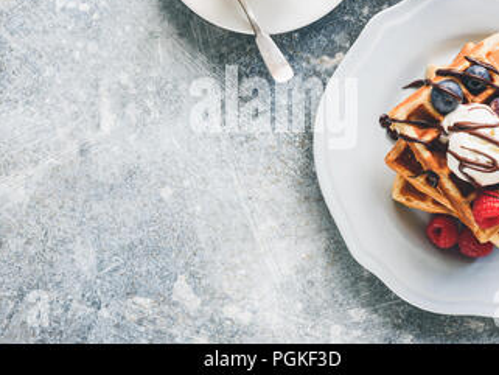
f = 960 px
How far is the scoop of ice cream located at (479, 145) from the belgian waffle located at (434, 161)?
A. 102mm
B. 20mm
C. 34mm
D. 59mm
C
Camera distance of the scoop of ice cream located at (479, 145)?
A. 636mm
B. 1285mm
C. 2595mm
D. 5242mm
A
